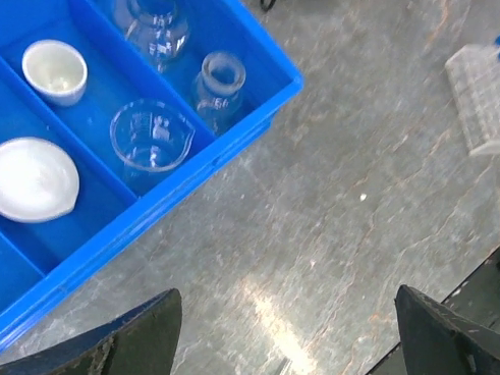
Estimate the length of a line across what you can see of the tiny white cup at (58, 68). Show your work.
Actual size: about 4.6 cm
Edges: (36, 90), (77, 50)
Apparent size = sqrt((77 - 36)^2 + (90 - 50)^2) = 57 px
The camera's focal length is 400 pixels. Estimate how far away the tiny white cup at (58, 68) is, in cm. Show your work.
Distance = focal length * actual size / apparent size = 400 * 4.6 / 57 = 32.3 cm
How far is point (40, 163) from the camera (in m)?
0.309
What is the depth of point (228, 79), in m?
0.329
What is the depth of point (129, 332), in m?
0.101
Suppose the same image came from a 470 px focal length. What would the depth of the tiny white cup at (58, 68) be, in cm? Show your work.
Distance = focal length * actual size / apparent size = 470 * 4.6 / 57 = 37.9 cm
